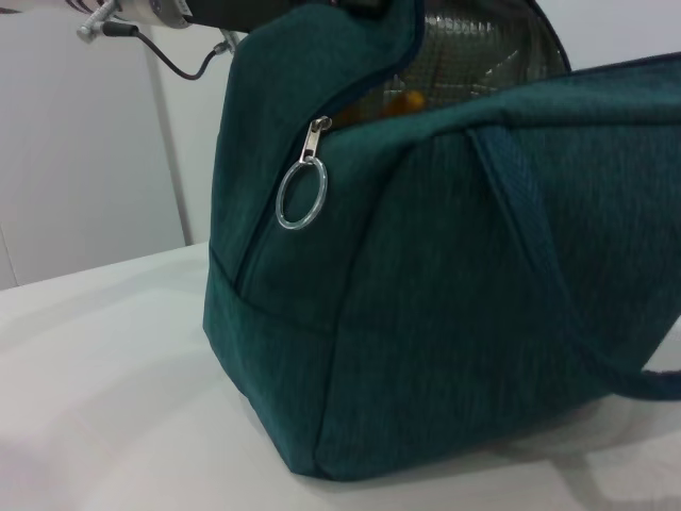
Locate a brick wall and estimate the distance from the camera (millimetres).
I don't see a brick wall.
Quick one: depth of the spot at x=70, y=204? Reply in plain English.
The spot at x=70, y=204 is at a depth of 1376 millimeters.
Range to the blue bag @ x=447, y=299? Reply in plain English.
In this image, the depth of the blue bag @ x=447, y=299 is roughly 229 millimeters.
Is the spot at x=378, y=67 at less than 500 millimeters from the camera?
Yes.
